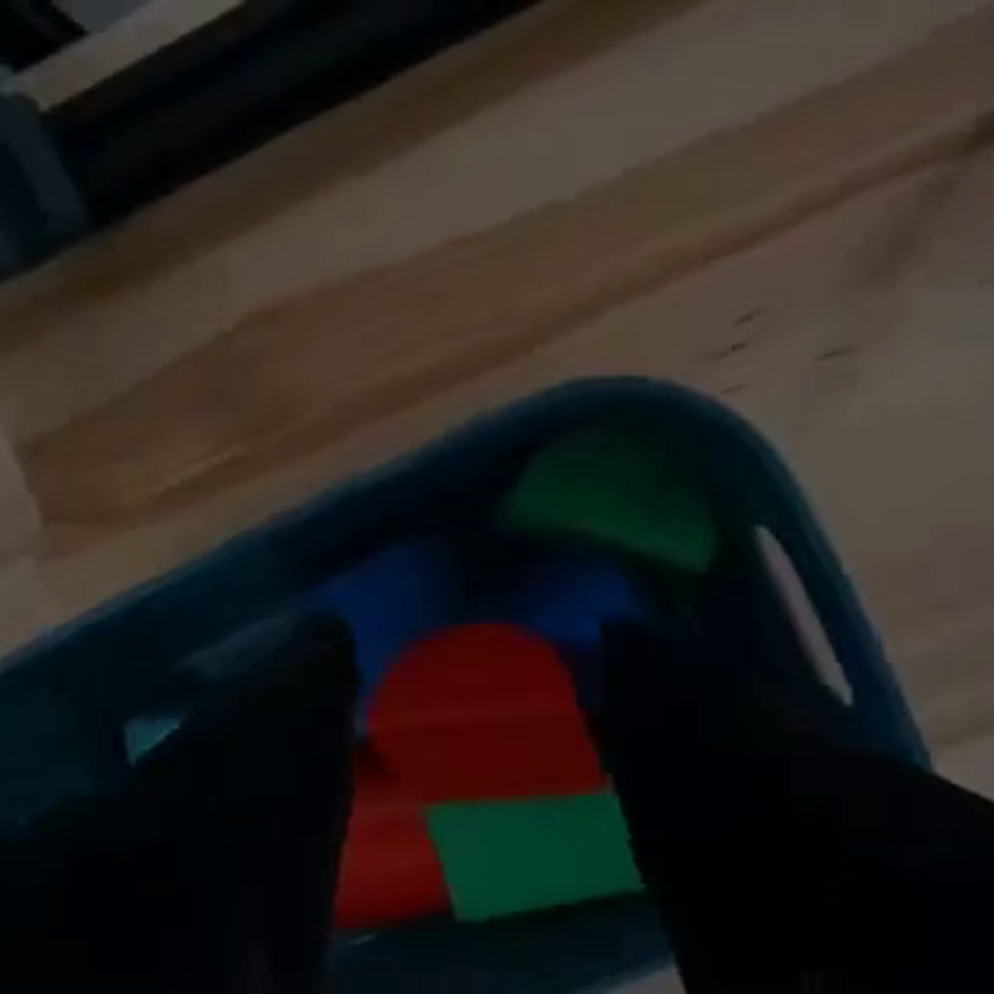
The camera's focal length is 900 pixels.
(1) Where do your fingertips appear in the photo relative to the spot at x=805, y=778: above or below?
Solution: above
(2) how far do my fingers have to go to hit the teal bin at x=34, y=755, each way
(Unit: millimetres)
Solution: 84mm left / 51mm down / 51mm forward
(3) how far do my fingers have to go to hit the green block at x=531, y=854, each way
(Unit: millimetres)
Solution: 14mm right / 67mm down / 43mm forward
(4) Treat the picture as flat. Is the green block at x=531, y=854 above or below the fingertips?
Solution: below
